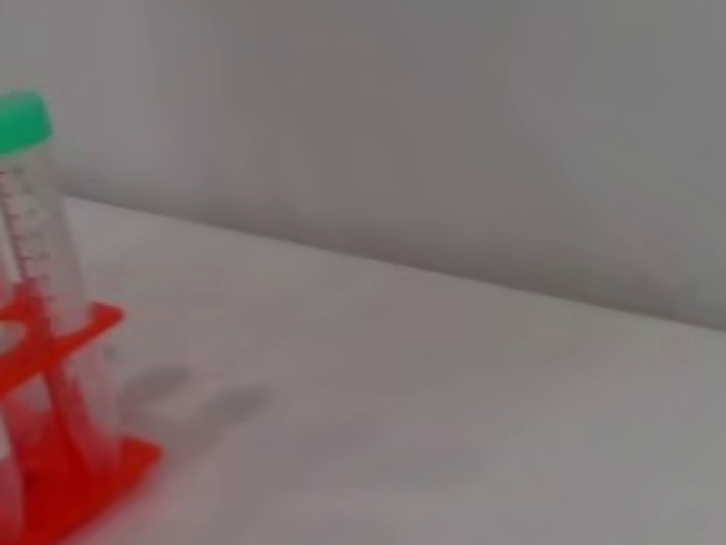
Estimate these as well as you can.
The spot at (694, 435) — depth?
about 43.0 cm
How far off is the spot at (76, 61) from whoever took this picture?
about 61.5 cm
Could you work out the distance between the spot at (76, 61) and the spot at (253, 349)?
about 17.1 cm
Along the viewing direction, how far away is the spot at (265, 344)?
about 51.5 cm
Find the depth of the spot at (177, 263).
about 58.4 cm
